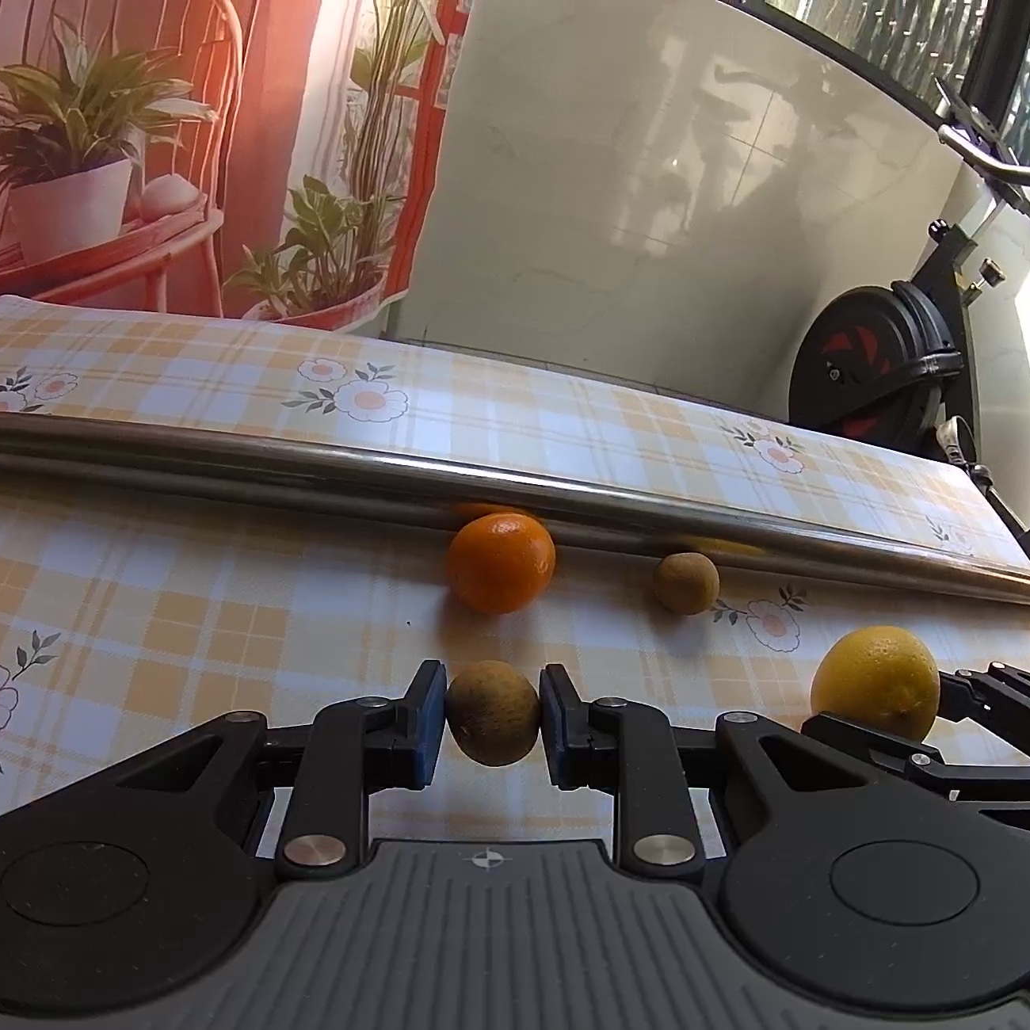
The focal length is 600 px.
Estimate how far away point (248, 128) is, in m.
0.528
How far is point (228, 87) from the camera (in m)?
0.459
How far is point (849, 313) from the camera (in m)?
1.067
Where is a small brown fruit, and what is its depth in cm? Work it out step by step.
Position in the image: (687, 581)
Opposite edges: (685, 553), (685, 615)
Apparent span = 615 − 553 = 62 px
Real span ≈ 2.5 cm
Depth = focal length × real span / apparent span = 600 × 2.5 / 62 = 24.2 cm
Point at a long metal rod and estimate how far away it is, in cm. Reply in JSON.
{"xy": [158, 459], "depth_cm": 20.4}
